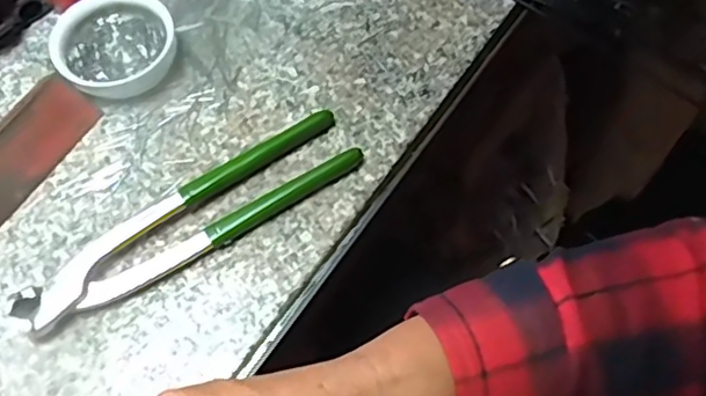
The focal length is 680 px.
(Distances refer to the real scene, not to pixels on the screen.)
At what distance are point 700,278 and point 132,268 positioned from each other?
28.9cm

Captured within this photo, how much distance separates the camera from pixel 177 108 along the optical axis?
1.376 ft

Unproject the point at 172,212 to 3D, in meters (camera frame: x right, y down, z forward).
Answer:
(-0.099, 0.008, 0.376)

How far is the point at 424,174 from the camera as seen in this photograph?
974 millimetres

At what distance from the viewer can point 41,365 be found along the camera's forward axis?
0.35 metres

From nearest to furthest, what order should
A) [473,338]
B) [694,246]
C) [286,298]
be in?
[473,338]
[694,246]
[286,298]

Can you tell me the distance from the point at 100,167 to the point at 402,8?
218 millimetres

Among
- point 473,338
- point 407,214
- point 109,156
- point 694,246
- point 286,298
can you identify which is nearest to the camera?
point 473,338

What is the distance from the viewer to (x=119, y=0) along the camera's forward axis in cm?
42.7

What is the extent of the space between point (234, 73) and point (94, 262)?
0.479ft

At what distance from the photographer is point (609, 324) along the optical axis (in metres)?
0.30

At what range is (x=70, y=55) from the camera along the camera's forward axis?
16.72 inches

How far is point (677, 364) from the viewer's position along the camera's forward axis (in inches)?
12.34

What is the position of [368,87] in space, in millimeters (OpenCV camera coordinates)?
(10, -70, 425)

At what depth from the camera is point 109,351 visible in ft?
1.17

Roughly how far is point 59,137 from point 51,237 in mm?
61

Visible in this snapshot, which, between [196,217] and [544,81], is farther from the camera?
[544,81]

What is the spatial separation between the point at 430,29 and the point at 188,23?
0.16 m

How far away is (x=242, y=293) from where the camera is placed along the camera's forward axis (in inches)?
14.43

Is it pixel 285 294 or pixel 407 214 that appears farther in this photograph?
pixel 407 214

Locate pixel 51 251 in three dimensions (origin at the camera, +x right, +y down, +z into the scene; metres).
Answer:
(-0.166, 0.030, 0.380)

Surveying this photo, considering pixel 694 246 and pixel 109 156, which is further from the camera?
pixel 109 156

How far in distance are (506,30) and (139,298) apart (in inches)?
11.20
